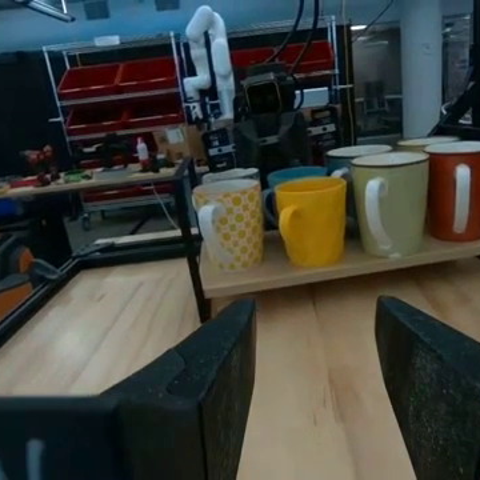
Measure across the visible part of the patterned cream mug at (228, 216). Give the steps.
Real size ~ 11.4 cm
Edges: (225, 180), (234, 270)
Size in pixels = sqrt((234 - 225)**2 + (270 - 180)**2) = 90 px
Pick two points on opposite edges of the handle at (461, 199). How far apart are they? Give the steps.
Real size ~ 9.0 cm
Edges: (461, 232), (463, 164)
Size in pixels = sqrt((463 - 461)**2 + (232 - 164)**2) = 68 px
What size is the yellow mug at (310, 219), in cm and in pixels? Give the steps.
Real size ~ 11.8 cm
Edges: (310, 179), (310, 266)
Size in pixels = 266 - 179 = 87 px
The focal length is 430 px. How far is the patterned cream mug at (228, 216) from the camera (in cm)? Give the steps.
Depth = focal length * real size / size in pixels = 430 * 11.4 / 90 = 54.5 cm
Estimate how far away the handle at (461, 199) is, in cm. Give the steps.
Depth = focal length * real size / size in pixels = 430 * 9.0 / 68 = 56.9 cm
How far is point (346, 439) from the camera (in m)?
0.325
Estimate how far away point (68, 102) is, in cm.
451.2
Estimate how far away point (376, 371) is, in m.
0.401
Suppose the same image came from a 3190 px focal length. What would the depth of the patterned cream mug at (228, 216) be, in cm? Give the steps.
Depth = focal length * real size / size in pixels = 3190 * 11.4 / 90 = 404.1 cm
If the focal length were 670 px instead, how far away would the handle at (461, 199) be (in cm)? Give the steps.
Depth = focal length * real size / size in pixels = 670 * 9.0 / 68 = 88.7 cm
